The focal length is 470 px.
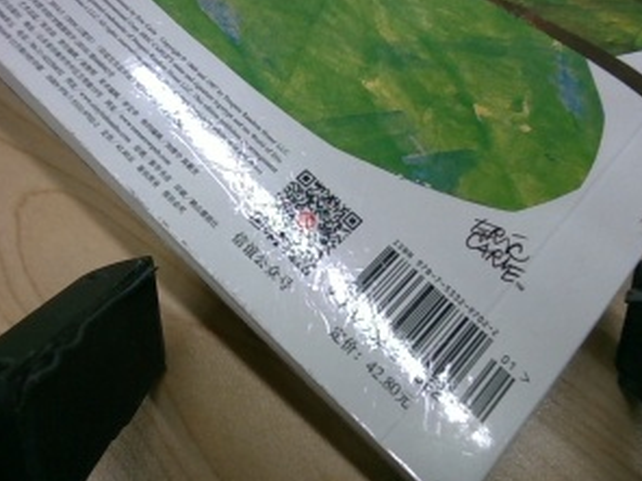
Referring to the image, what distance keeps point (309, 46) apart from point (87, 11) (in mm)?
47

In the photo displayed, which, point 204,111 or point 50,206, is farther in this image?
point 50,206

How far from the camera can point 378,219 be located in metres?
0.084

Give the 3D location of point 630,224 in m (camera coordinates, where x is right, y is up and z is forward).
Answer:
(0.059, 0.003, 0.086)

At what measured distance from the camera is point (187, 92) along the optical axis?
93 mm

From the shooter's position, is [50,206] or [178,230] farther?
[50,206]

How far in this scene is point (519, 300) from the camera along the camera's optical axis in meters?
0.080

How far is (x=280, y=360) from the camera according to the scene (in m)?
0.095

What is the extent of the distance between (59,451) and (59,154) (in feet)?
0.278

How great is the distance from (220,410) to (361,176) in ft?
0.173

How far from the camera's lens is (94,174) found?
0.388 feet

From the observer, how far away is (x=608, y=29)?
101 millimetres

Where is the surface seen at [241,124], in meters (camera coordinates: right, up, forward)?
(-0.015, 0.022, 0.091)

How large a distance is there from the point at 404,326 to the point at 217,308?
0.137ft

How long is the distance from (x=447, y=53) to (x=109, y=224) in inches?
3.34

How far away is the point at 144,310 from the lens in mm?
77

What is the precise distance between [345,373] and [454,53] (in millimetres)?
69

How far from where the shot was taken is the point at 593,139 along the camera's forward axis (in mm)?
91

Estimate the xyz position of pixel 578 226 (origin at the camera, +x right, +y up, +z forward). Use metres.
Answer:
(0.048, 0.003, 0.085)

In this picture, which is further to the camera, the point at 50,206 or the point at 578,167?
the point at 50,206

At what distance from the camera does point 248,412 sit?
92 millimetres
